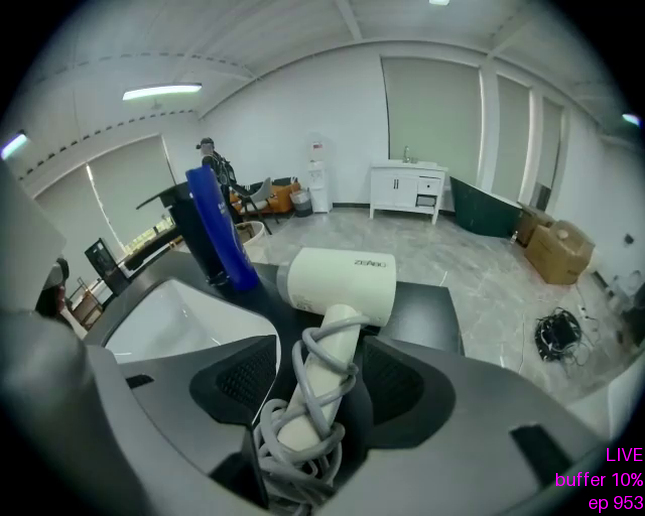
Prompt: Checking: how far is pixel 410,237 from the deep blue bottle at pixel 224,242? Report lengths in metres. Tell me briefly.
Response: About 1.84 m.

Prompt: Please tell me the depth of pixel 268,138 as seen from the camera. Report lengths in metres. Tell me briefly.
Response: The camera is 2.20 m from pixel 268,138.

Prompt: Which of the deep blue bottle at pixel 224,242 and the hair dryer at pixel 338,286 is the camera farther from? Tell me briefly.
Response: The deep blue bottle is more distant.

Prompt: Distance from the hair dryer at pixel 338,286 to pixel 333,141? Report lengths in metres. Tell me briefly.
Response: Roughly 2.65 m in a straight line.

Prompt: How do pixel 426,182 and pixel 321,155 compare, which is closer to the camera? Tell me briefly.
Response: Pixel 426,182 sits closer.

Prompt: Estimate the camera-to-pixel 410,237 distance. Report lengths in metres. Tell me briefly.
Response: Around 1.59 m.

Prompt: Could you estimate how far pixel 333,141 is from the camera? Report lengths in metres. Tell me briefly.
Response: Depth: 2.00 m.

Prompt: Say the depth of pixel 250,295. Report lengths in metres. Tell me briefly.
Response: Pixel 250,295 sits about 0.22 m away.

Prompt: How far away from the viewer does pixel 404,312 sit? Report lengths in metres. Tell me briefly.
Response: I'd say 0.16 m.

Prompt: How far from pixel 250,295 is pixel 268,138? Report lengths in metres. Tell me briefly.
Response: approx 3.10 m

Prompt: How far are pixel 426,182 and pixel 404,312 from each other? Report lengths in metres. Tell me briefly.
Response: The distance is about 2.10 m.

